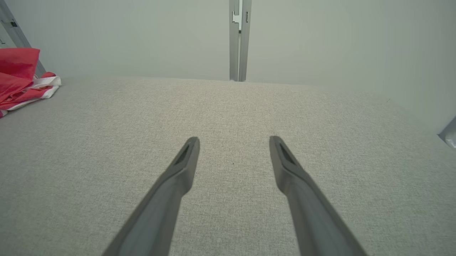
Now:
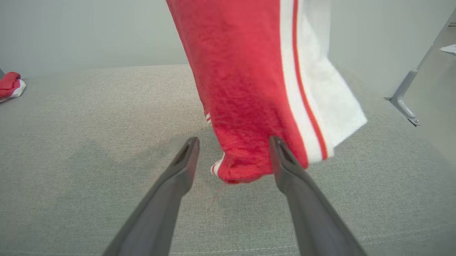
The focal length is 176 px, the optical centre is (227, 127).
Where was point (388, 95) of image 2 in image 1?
[438, 131]
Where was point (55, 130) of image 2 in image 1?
[76, 142]
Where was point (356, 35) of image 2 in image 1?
[407, 63]
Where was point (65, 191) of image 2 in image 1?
[73, 221]
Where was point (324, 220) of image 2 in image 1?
on the gripper
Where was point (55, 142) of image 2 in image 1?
[73, 157]
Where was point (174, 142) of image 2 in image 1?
[201, 177]
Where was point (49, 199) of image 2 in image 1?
[54, 228]
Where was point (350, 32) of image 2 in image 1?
[400, 59]
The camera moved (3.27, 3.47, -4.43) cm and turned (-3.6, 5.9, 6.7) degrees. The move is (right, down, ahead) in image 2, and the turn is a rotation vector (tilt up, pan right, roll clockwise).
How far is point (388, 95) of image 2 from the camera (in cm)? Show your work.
Match in image 1: (438, 131)
Lens distortion: too large to triangulate
Estimated depth: about 93.9 cm
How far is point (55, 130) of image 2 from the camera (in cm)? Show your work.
Match in image 1: (76, 142)
Lens distortion: too large to triangulate
Estimated depth: about 30.9 cm
